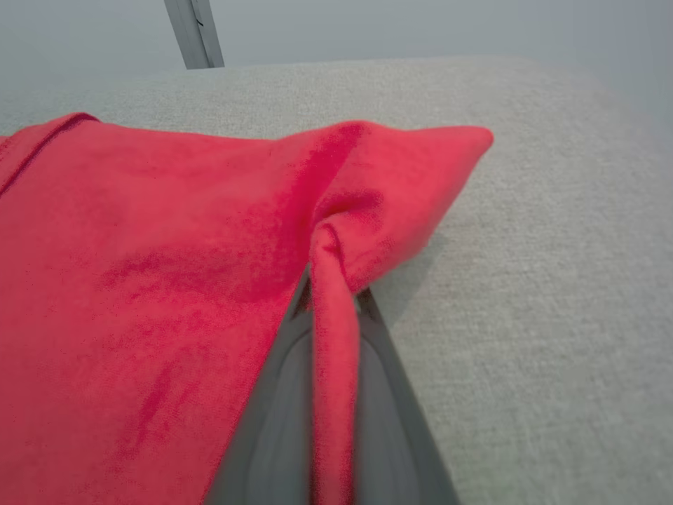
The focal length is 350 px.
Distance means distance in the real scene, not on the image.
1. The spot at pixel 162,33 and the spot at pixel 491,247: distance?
About 58.8cm.
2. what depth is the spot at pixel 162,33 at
About 50.4cm.
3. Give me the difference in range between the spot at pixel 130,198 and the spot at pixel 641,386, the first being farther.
About 3.6cm.
